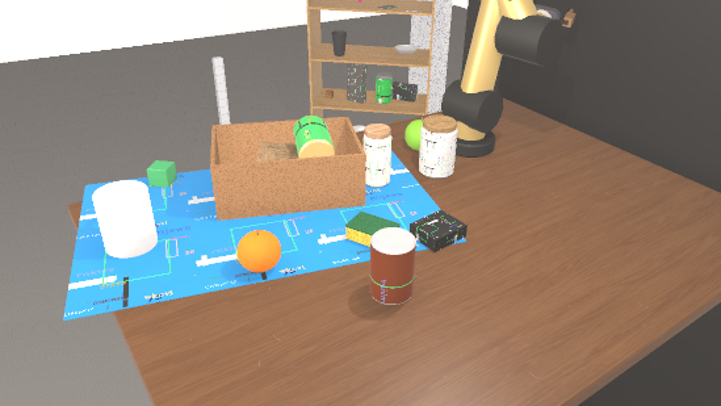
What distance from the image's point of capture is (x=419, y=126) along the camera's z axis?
141.1 centimetres

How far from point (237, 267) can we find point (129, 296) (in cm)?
17.6

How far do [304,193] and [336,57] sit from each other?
1.708m

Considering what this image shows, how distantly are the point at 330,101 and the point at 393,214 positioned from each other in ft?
5.899

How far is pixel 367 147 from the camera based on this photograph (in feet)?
4.090

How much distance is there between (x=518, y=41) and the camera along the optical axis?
125.5 centimetres

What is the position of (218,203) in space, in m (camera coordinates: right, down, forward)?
(-0.276, -0.001, 1.154)

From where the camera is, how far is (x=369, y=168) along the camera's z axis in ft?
4.157

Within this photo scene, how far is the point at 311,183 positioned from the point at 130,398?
3.981 ft

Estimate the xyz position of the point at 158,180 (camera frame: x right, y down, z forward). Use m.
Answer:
(-0.434, -0.049, 1.278)

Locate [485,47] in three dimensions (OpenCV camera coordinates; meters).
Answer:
(0.293, -0.365, 1.334)

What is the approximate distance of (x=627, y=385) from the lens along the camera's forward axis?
1688mm

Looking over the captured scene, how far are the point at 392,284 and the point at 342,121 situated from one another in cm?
51.5

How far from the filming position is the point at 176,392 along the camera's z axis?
2.659 ft

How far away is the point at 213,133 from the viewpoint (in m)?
1.243

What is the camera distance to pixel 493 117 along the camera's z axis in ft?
4.607

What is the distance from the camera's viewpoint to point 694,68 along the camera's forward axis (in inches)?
49.39

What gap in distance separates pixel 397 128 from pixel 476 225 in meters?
0.501
